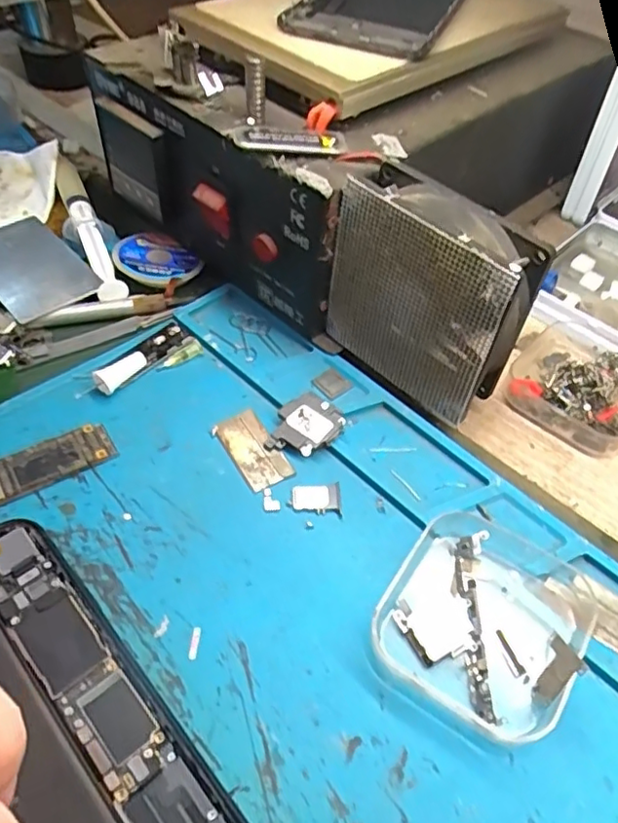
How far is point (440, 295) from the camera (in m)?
0.239
